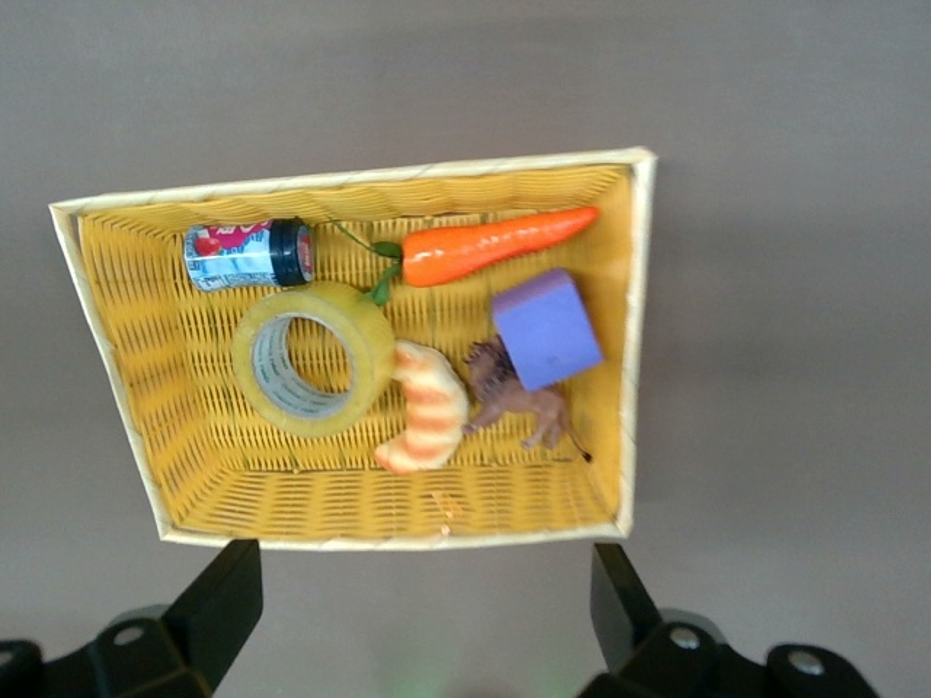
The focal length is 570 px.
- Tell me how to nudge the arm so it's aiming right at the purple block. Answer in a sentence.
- 6.3 cm right and 5.5 cm up should do it.
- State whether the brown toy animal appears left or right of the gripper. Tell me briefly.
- From what I can see, right.
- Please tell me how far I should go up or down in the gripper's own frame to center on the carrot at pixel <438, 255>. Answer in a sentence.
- The up/down move of the end effector in its own frame that lines it up with the carrot at pixel <438, 255> is 9.9 cm up.
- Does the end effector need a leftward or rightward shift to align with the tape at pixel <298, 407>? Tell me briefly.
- Going by the photo, left.
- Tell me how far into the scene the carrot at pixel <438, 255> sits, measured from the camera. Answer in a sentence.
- The camera is 38.8 cm from the carrot at pixel <438, 255>.
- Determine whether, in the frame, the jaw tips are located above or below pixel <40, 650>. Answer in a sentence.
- The jaw tips appear above pixel <40, 650> in the frame.
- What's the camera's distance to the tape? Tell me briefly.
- Estimated at 42.5 cm.
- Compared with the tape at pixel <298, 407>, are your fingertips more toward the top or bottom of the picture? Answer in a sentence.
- The fingertips are closer to the bottom edge than the tape at pixel <298, 407>.
